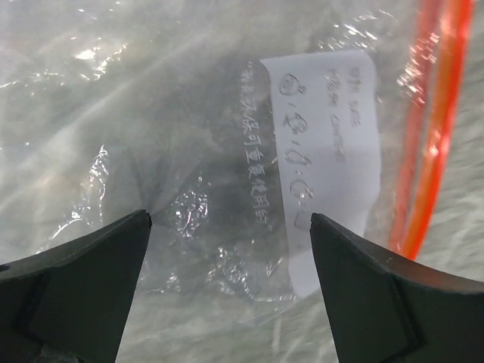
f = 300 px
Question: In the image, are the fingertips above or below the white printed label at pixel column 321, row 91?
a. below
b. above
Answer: a. below

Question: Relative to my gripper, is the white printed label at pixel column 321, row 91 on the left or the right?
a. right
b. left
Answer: a. right

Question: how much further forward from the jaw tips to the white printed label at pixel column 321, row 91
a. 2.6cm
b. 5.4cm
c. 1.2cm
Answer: b. 5.4cm

